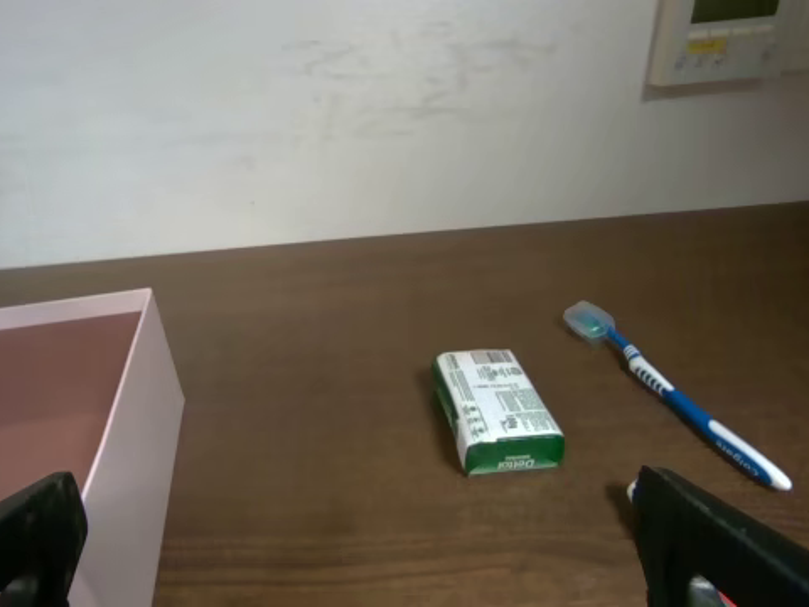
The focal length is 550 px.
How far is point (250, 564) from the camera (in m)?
0.28
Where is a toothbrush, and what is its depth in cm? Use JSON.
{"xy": [590, 321], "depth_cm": 42.1}
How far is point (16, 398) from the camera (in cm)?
36.8
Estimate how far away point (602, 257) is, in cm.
54.3
